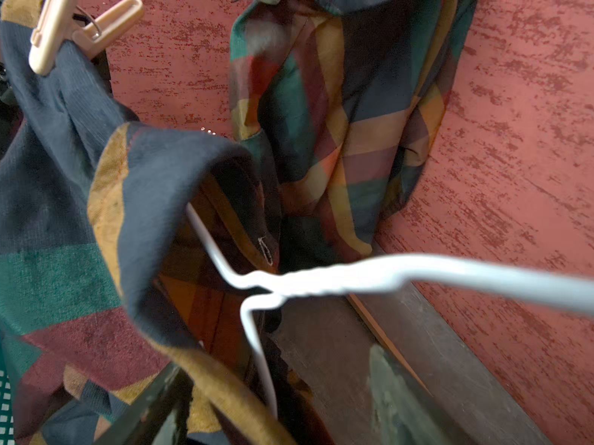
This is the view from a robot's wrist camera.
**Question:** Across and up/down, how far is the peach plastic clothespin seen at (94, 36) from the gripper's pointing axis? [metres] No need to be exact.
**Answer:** The in-plane displacement from the gripper axis to the peach plastic clothespin seen at (94, 36) amounts to 0.12 metres to the left and 0.12 metres up.

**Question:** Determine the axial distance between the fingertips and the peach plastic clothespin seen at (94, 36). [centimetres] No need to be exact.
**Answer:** In the pointing direction, the distance still to close between the jaws and the peach plastic clothespin seen at (94, 36) is 14 centimetres.

